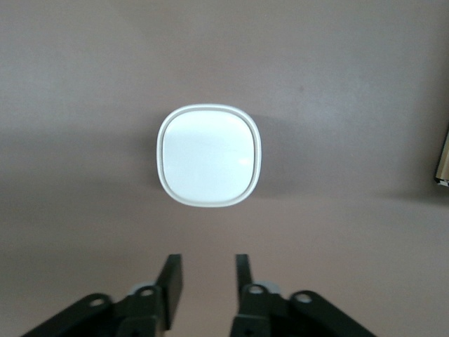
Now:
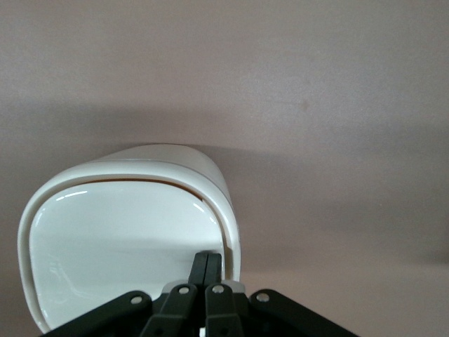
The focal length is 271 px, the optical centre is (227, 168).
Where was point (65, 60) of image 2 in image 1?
[160, 59]
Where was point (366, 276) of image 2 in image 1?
[343, 204]
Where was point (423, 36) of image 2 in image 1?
[375, 47]
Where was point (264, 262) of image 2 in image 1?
[274, 191]
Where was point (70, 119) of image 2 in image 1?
[160, 93]
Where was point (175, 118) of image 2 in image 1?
[222, 94]
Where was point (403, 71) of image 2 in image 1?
[364, 68]
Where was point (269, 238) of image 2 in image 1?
[278, 174]
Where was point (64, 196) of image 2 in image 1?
[181, 117]
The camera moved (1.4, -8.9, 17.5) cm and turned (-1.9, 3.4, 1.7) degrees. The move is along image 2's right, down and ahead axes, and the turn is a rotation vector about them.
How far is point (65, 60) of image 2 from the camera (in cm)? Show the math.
Same point in image 1: (160, 59)
Lens distortion: small
With the camera's turn undone = (160, 59) rotated by (1.9, -3.4, -1.7) degrees = (138, 49)
Disparity in x = 138 − 65 = 73 px
Pixels from centre = 138 − 227 = -89 px
Depth = (focal length × move right − pixels from centre × move ahead) / disparity = (271 × 1.4 − (-89) × 17.5) / 73 = (379.4 − (-1557.5)) / 73 = 1936.9 / 73 = 26.5 cm
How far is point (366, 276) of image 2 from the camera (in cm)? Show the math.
Same point in image 1: (343, 204)
Lens distortion: small
With the camera's turn undone = (343, 204) rotated by (1.9, -3.4, -1.7) degrees = (325, 191)
Disparity in y = 191 − 276 = -85 px
Pixels from centre = 191 − 168 = 23 px
Depth = (focal length × move down − pixels from centre × move ahead) / disparity = (271 × (-8.9) − 23 × 17.5) / (-85) = (-2411.9 − 402.5) / (-85) = -2814.4 / (-85) = 33.1 cm
